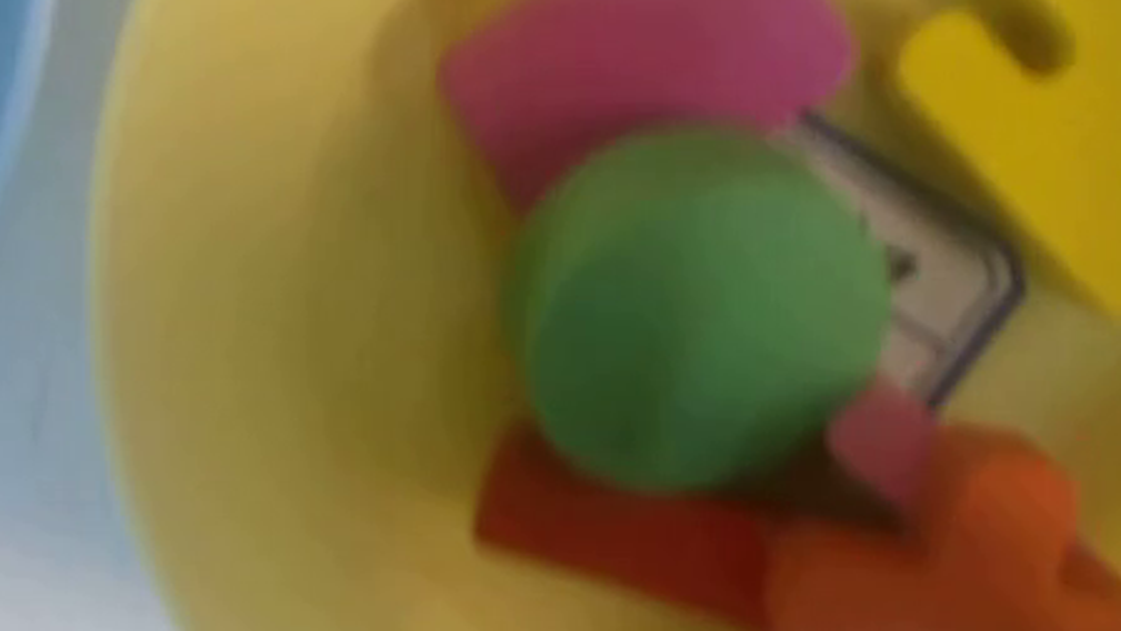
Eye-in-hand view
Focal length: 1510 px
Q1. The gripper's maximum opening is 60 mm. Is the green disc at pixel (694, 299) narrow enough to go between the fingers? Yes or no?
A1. Yes.

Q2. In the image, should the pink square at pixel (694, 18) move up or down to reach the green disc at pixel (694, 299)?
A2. Down.

